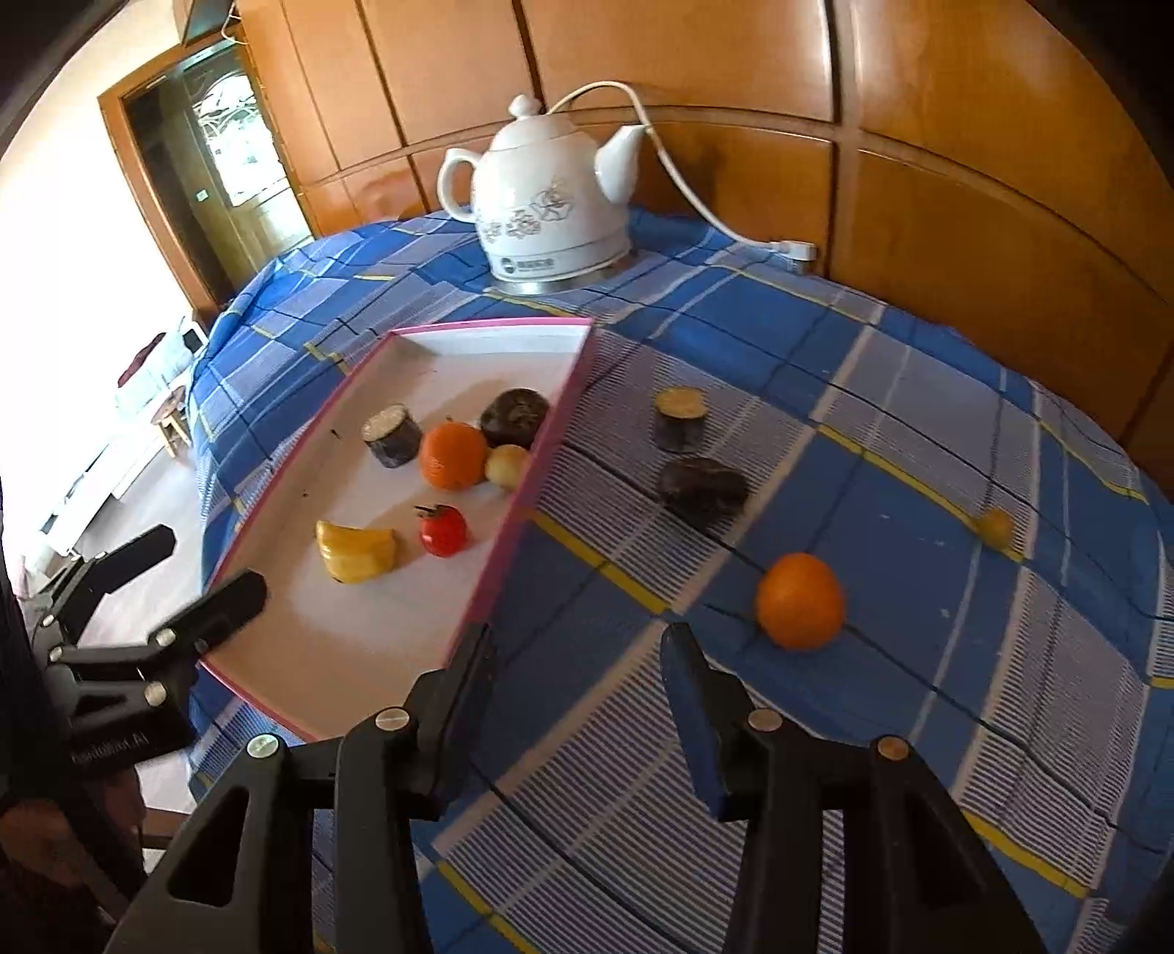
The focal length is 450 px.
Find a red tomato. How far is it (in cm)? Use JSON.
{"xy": [442, 530], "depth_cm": 21.7}
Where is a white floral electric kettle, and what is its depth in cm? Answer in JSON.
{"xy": [547, 210], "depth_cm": 32.6}
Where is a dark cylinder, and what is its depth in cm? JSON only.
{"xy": [681, 419], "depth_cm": 23.7}
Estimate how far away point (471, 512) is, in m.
0.247
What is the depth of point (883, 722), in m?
0.152
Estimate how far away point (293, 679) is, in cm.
20.2
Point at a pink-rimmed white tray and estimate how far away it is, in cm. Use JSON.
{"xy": [514, 507], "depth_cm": 21.2}
